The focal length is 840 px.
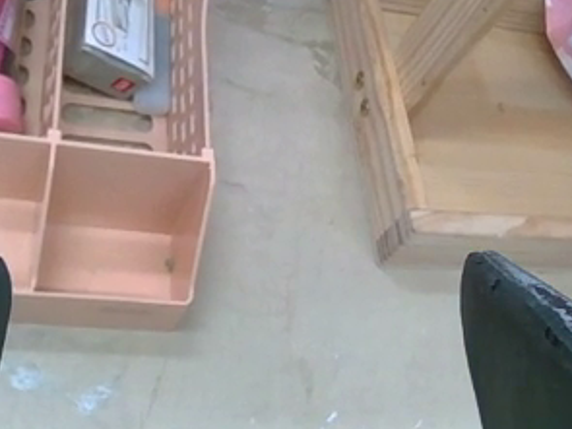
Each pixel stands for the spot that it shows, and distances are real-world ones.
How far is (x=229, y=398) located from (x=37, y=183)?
159 mm

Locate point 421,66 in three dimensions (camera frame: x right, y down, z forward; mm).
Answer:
(88, -96, 538)

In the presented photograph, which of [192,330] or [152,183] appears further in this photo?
[192,330]

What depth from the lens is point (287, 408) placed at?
48.6 centimetres

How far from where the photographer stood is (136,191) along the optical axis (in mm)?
458

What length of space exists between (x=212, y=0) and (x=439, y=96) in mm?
187

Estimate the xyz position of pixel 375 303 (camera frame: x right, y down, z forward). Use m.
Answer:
(0.056, 0.056, 0.538)

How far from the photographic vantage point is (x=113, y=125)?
20.74 inches

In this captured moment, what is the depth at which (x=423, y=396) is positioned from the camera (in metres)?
0.52

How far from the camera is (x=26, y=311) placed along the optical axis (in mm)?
441

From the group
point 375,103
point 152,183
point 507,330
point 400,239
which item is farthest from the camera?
point 375,103

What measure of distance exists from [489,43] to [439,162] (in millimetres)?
142

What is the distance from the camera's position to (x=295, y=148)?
22.58 inches

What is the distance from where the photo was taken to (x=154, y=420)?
0.46 meters

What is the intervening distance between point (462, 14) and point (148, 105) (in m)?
0.20

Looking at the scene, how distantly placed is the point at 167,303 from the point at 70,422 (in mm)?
77

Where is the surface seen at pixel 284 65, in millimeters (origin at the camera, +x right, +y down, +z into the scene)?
(-2, -110, 604)

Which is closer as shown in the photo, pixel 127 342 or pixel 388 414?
pixel 127 342

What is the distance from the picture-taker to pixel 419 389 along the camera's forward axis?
522 mm

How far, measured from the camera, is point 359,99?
588 mm

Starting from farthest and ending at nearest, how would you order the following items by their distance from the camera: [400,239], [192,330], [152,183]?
[400,239] → [192,330] → [152,183]

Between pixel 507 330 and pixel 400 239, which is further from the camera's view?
pixel 400 239

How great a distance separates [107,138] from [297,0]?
8.16 inches
